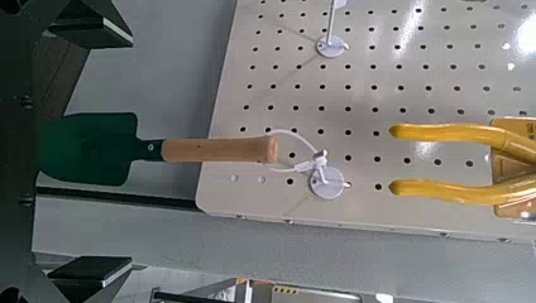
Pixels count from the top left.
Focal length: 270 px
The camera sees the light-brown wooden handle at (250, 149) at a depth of 0.191 m.
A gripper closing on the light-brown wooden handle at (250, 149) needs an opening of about 0.016 m.
